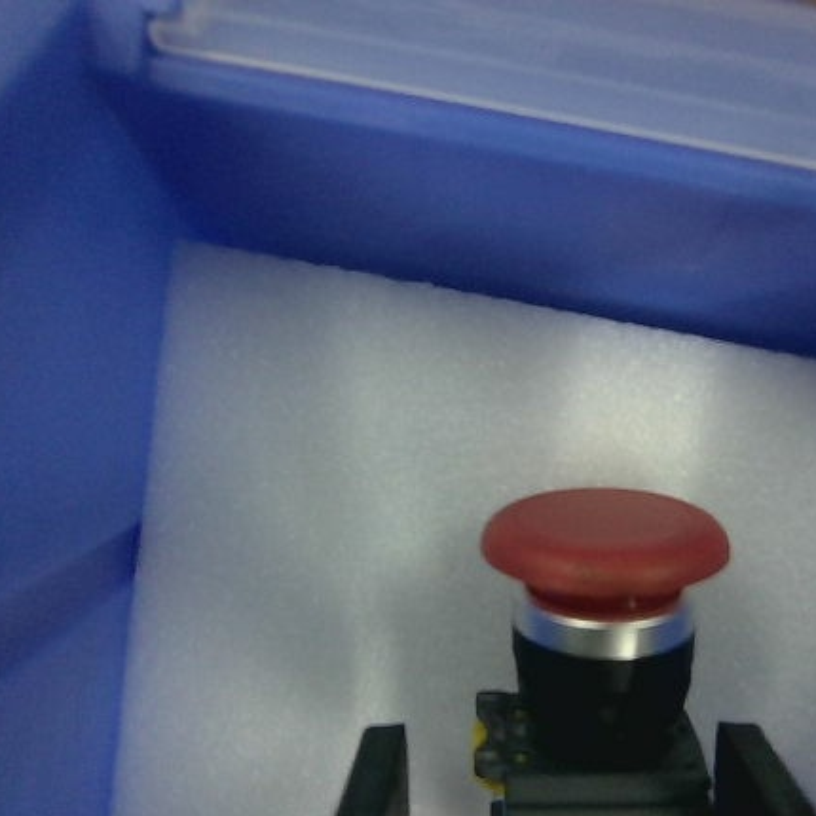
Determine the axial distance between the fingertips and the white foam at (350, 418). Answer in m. The white foam at (350, 418): 0.007 metres.
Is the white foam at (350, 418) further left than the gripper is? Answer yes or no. yes
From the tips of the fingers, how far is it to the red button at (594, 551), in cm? It's 5.4 centimetres.
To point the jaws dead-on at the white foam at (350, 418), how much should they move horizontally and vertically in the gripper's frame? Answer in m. Move 0.038 metres to the left and 0.064 metres up.
